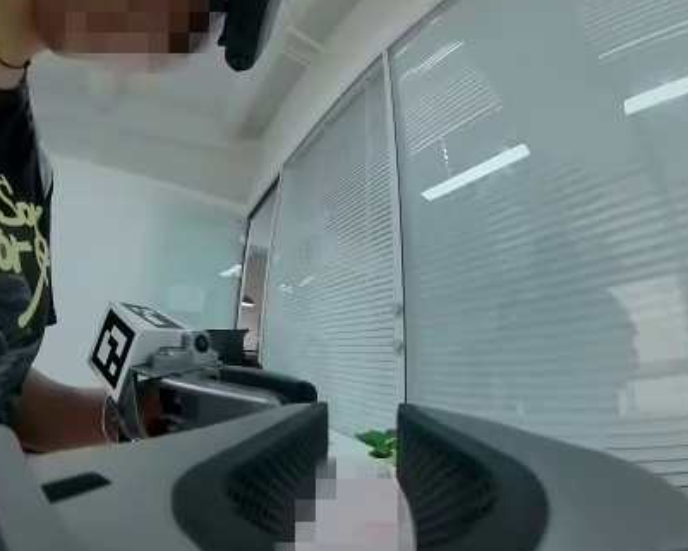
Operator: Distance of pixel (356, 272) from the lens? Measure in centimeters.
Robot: The camera is 87.8 cm from pixel (356, 272).
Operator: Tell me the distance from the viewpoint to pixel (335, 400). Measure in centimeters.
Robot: Its depth is about 83.6 cm.
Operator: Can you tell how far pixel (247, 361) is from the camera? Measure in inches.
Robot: It's roughly 43.4 in from the lens.
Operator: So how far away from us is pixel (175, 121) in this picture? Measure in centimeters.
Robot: It's about 230.8 cm away.
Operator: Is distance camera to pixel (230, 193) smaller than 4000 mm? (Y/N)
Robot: Y.
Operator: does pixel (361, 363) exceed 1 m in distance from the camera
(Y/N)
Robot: N.
